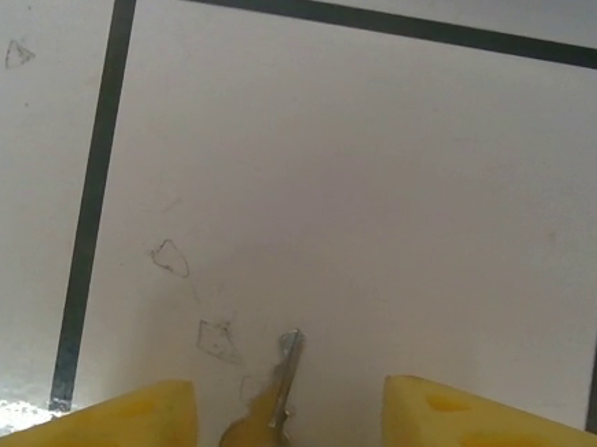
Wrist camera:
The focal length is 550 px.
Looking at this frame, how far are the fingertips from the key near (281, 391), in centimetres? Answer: 0.7
